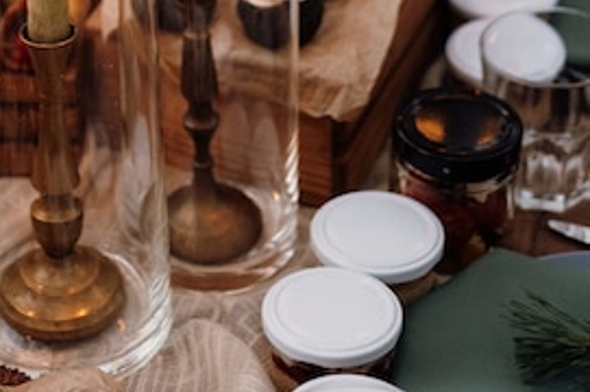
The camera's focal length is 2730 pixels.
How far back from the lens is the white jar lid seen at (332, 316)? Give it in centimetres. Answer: 126.0 centimetres.
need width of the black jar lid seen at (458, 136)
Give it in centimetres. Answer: 6.2 centimetres.
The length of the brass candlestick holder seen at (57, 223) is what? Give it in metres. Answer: 0.145 metres.
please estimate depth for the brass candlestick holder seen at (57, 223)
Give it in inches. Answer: 52.3 inches.
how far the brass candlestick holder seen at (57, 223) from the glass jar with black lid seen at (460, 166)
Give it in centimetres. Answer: 20.0 centimetres.
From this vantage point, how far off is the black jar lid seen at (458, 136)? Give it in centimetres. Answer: 136.0 centimetres.
